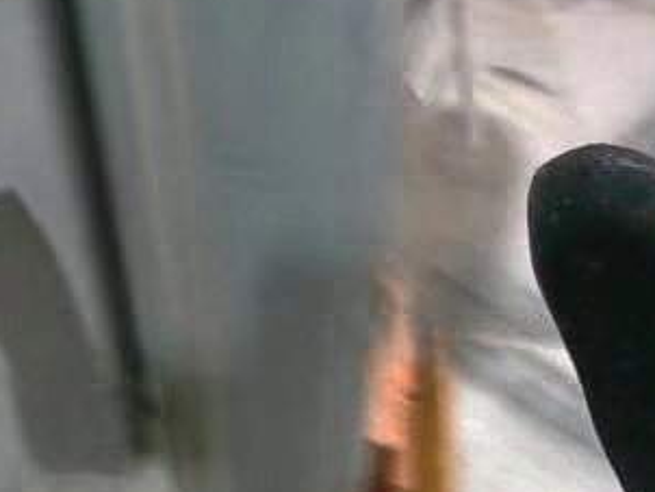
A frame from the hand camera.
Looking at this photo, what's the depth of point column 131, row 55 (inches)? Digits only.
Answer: 3.5
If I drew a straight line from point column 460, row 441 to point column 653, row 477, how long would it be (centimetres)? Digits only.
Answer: 93.8
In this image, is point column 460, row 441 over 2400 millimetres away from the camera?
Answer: no
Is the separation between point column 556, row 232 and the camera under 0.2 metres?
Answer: yes
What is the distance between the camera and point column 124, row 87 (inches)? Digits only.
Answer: 3.6
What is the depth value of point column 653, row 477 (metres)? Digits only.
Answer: 0.084
